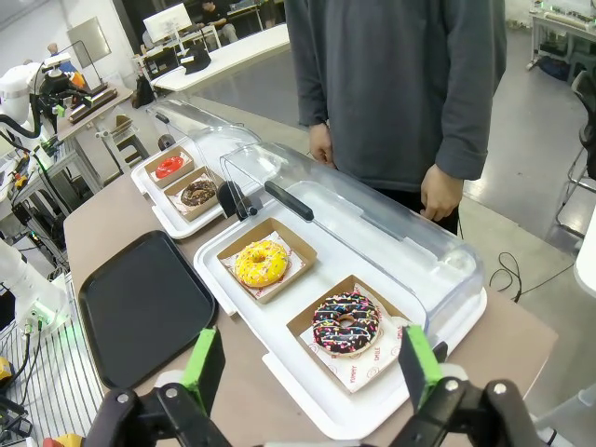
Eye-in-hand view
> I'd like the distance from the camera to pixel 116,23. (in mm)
4273
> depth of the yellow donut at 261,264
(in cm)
55.5
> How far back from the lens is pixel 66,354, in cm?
71.4
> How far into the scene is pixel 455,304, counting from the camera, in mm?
338
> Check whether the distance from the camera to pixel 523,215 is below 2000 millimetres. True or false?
True.
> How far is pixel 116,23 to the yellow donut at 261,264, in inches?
232.8
